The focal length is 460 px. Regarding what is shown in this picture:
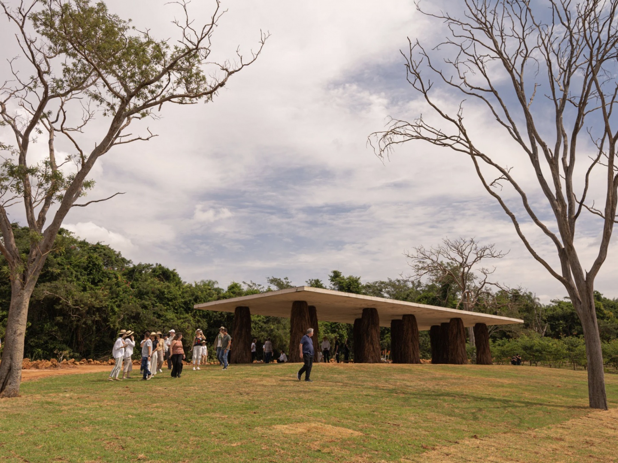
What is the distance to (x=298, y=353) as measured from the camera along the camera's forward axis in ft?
68.6

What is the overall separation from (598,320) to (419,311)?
29.1 metres

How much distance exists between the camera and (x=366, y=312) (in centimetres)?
2418

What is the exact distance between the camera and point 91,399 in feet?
33.5

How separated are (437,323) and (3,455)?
29624 millimetres

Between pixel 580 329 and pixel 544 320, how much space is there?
368 cm

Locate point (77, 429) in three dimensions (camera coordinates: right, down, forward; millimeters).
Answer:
(-3753, 3218, 7373)

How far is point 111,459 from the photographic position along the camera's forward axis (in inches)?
235

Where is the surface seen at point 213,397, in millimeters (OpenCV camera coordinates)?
(-2259, 3908, 10711)

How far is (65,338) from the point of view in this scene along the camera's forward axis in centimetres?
2768

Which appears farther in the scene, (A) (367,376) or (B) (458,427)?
(A) (367,376)

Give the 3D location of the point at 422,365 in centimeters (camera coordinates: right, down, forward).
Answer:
(553, 653, 2214)

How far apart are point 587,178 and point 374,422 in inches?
381

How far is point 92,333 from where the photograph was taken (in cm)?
2861

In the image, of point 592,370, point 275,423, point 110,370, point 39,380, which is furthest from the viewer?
point 110,370

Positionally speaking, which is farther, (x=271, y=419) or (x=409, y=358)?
(x=409, y=358)

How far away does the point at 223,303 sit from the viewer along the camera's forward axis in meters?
22.6

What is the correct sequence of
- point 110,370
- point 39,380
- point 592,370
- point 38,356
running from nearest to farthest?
point 592,370, point 39,380, point 110,370, point 38,356

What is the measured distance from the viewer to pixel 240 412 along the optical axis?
8998 mm

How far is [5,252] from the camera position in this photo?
11.2m

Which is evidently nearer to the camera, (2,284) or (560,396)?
(560,396)

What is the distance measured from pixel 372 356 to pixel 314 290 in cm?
721

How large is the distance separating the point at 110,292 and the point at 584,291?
2714 centimetres
